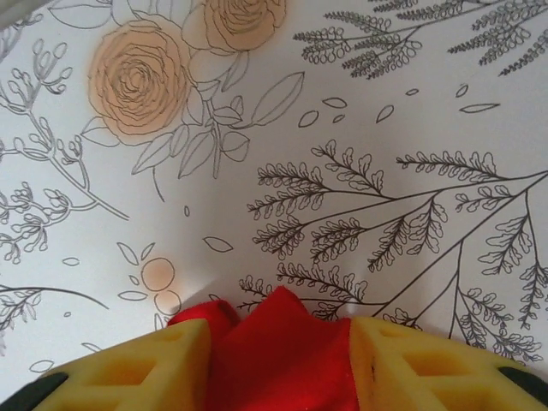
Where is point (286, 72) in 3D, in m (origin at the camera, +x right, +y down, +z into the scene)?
(0.003, -0.039, 0.099)

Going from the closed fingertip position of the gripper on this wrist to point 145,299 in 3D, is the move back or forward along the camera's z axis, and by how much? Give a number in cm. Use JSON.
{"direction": "forward", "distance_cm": 2.0}

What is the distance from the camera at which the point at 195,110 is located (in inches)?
4.18

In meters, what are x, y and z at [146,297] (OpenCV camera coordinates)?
(-0.044, 0.031, 0.113)

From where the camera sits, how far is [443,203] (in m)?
0.090

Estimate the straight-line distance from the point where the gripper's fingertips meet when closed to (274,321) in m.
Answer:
0.004

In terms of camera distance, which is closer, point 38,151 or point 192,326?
point 192,326

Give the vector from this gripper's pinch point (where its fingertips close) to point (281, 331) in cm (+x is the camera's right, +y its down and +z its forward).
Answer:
(0.0, 0.0, 0.0)

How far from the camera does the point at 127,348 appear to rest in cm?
7.3

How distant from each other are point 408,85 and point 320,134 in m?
0.027

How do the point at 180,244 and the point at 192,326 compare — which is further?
the point at 180,244

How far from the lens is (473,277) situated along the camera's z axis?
89 mm

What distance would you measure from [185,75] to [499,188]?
9.7cm

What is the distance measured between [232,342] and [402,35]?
9.7cm

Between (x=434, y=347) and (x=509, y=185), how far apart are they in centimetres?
4.7

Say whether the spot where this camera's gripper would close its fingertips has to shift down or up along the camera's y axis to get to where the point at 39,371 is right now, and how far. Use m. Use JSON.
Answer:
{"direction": "down", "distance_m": 0.027}

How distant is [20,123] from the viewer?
122 mm

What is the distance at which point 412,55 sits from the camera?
0.091 meters

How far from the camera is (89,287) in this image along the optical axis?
0.118 meters

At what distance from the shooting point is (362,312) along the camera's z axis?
0.097m

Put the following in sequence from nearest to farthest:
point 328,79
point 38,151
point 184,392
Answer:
1. point 184,392
2. point 328,79
3. point 38,151

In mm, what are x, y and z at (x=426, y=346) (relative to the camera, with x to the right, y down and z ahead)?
(33, 31, 73)

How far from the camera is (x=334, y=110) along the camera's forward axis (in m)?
0.096

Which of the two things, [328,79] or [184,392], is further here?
[328,79]

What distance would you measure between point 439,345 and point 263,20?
99mm

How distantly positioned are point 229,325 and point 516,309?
80 mm

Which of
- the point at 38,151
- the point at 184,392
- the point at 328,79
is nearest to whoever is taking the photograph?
the point at 184,392
